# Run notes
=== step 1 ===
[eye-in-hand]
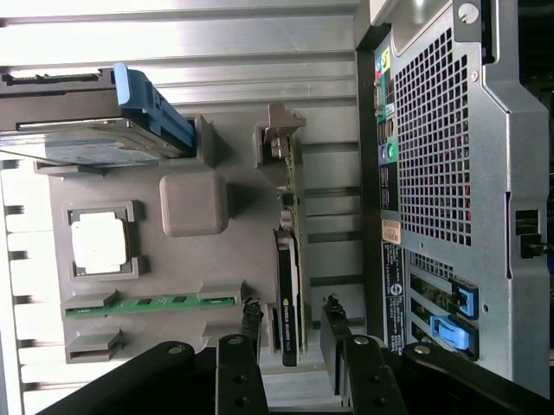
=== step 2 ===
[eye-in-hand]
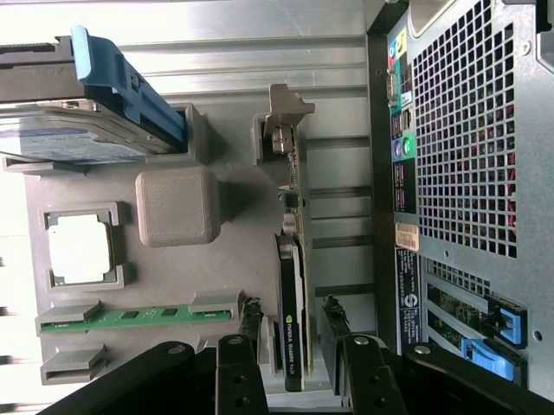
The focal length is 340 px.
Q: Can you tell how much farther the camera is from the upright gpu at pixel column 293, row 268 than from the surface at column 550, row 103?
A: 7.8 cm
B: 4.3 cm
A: A
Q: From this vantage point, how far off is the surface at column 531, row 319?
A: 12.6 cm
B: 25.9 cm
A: A
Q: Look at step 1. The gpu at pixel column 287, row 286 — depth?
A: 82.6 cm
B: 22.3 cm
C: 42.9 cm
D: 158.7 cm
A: B
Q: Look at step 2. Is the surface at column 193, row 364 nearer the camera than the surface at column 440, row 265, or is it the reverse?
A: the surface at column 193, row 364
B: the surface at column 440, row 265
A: A
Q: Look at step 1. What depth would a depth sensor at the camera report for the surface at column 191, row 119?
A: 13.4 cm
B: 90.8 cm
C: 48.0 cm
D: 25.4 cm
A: D
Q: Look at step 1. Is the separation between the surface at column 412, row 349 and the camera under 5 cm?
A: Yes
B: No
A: B
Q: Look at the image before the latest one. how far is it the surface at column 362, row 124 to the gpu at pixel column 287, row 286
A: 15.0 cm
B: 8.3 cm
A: A
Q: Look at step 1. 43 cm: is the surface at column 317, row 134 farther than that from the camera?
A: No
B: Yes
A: A
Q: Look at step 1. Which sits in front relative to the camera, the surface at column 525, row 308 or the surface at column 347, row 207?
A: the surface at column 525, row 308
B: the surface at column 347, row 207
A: A
